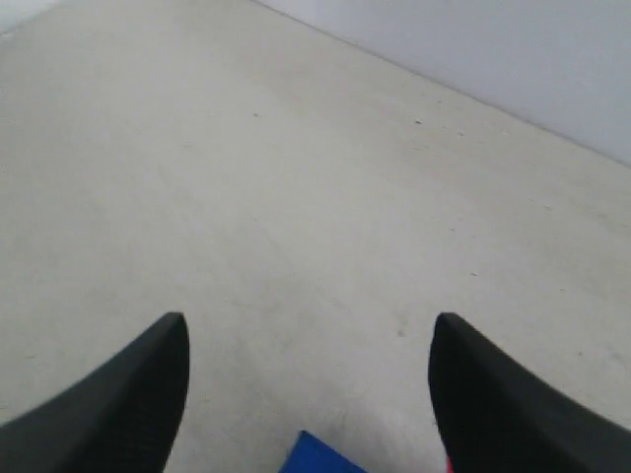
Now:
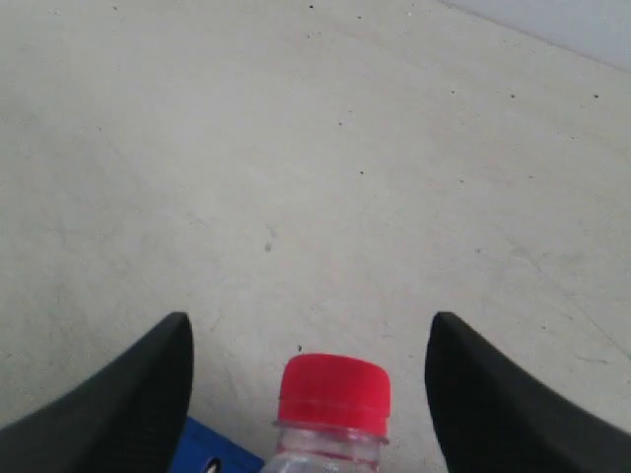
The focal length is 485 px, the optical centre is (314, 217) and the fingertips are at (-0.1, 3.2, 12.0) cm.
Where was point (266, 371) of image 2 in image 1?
[409, 435]
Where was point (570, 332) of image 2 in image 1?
out of view
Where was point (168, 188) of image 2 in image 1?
[313, 275]
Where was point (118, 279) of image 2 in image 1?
[283, 347]
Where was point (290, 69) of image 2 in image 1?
[404, 177]
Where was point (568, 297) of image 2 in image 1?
out of view
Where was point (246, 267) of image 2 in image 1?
[384, 349]
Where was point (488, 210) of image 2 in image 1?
[587, 318]
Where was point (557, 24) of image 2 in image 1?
out of view
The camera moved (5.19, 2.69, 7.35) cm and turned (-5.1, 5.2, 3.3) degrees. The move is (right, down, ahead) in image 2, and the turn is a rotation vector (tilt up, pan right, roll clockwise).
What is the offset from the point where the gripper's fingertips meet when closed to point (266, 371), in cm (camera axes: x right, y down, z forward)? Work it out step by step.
Same point in image 1: (409, 435)
Lens distortion: small
With the camera's turn undone = (409, 435) rotated by (5.1, -5.2, -3.3) degrees = (372, 378)
Disparity in x = 372 - 266 = 106 px
Pixels from centre = 372 - 314 = 58 px
Depth = (focal length × move right - pixels from centre × move ahead) / disparity = (485 × 5.19 - 58 × 7.35) / 106 = (2517.15 - 426.3) / 106 = 2090.85 / 106 = 19.7 cm
Right of the camera = (x - centre x) × depth / focal length = (266 - 314) × 19.7 / 485 = -1.9 cm
Down from the camera = (y - centre y) × depth / focal length = (371 - 217) × 19.7 / 485 = 6.3 cm
From the fingertips = (right, down, depth) - fingertips = (-1.9, 6.3, 19.7) - (-0.1, 3.2, 12.0) = (-1.8, 3.1, 7.7) cm
Between the fingers? no
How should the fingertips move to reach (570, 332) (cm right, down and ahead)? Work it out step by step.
Same point in image 1: out of view, so can't triangulate
Depth ≈ 19.8 cm
Right of the camera ≈ 10.3 cm
Down from the camera ≈ 4.7 cm
From the fingertips = (right, down, depth) - fingertips = (10.3, 4.7, 19.8) - (-0.1, 3.2, 12.0) = (10.4, 1.5, 7.8) cm
Between the fingers? no
